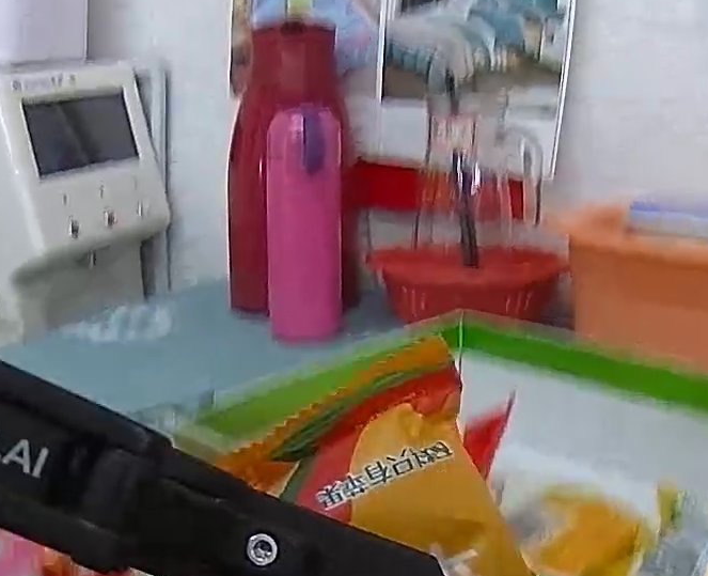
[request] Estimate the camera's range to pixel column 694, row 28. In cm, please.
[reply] 65.5 centimeters
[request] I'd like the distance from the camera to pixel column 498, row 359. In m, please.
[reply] 0.458 meters
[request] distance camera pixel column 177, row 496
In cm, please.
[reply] 11.0 centimeters
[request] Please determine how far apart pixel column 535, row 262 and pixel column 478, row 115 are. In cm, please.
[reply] 14.7 centimeters
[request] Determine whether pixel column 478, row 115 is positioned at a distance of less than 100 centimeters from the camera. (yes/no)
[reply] yes
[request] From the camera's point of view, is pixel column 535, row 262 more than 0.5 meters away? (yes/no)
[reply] yes
